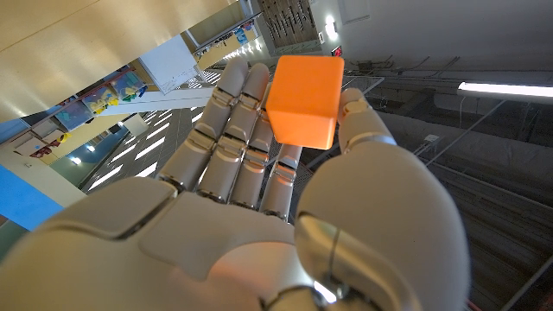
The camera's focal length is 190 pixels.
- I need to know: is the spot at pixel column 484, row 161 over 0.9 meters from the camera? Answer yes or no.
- yes
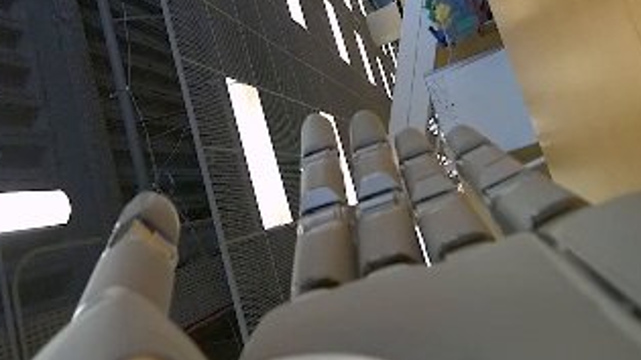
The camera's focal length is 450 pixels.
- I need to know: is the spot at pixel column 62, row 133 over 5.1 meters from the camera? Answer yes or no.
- no
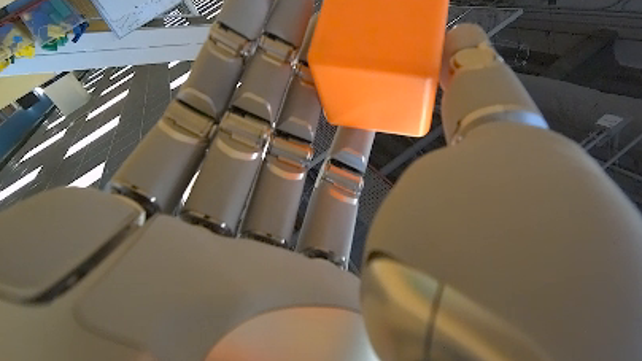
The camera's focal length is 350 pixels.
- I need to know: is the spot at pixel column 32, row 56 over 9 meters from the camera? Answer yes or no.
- no
